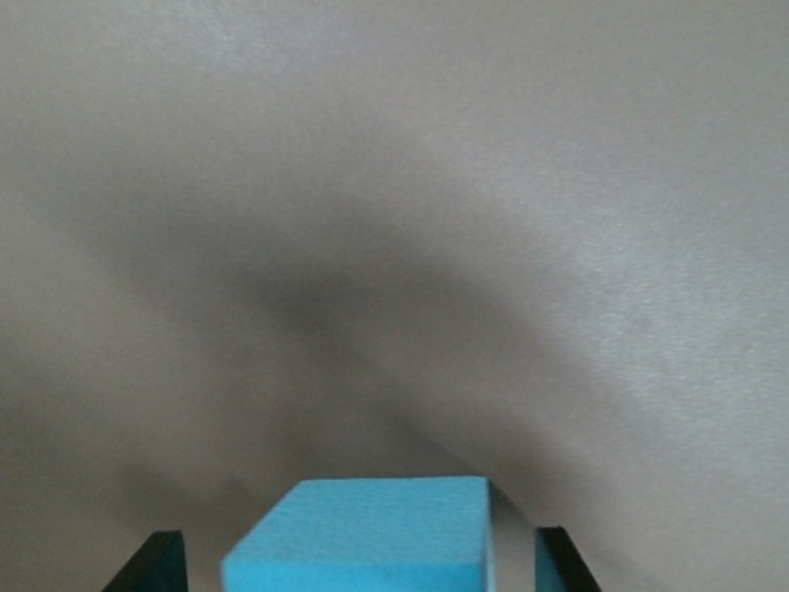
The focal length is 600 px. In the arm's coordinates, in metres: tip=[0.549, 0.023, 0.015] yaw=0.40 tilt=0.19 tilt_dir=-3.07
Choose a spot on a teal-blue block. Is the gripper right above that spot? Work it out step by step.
Teal-blue block: pixel (361, 582)
Going straight down, the gripper lands at: (361, 538)
Offset right in the picture: about 0.011 m
Offset up in the picture: about 0.010 m, after correcting for the viewing angle (in raw pixels, the point is below the landing spot)
Picture right, in the arm's axes = (cos(yaw), sin(yaw)) = (cos(0.40), sin(0.40)) = (0.921, 0.389)
Picture up, in the arm's axes = (-sin(yaw), cos(yaw)) = (-0.389, 0.921)
Move = offset right * picture right + offset up * picture up = 0.011 * (0.921, 0.389) + 0.010 * (-0.389, 0.921) = (0.006, 0.013) m
Goal = tip + move = (0.549, 0.023) + (0.006, 0.013) = (0.555, 0.036) m
Length of the move = sqrt(0.006^2 + 0.013^2) = 0.014 m
Lined up (within 0.02 m)? 0.014 < 0.02, so yes
